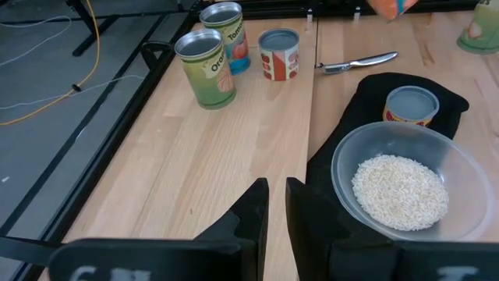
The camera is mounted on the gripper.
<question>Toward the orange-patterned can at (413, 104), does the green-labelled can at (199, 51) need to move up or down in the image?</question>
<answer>Down</answer>
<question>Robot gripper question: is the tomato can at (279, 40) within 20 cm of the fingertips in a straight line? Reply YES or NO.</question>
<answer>NO</answer>
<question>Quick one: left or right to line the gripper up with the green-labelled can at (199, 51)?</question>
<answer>Left</answer>
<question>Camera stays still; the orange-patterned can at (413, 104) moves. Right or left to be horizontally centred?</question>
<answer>Left</answer>
